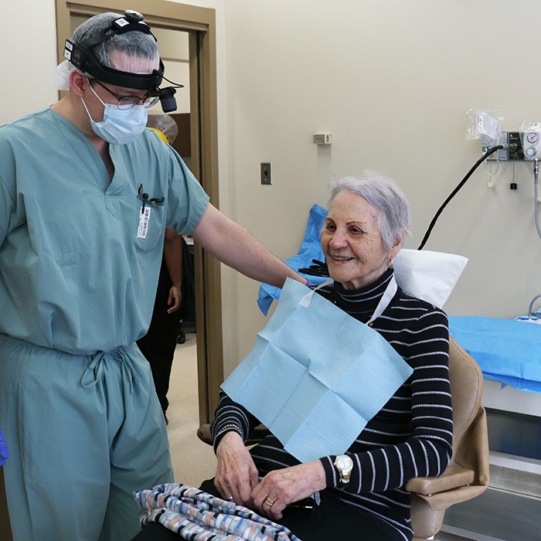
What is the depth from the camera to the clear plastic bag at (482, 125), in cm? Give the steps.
Edge pixels: (486, 111), (486, 147)
Physical size across the line of sight ≈ 14.3 cm
Apparent size = 147 − 111 = 36 px
Focal length ≈ 710 px
Distance from the camera = focal length × physical size / apparent size = 710 × 14.3 / 36 = 282.0 cm
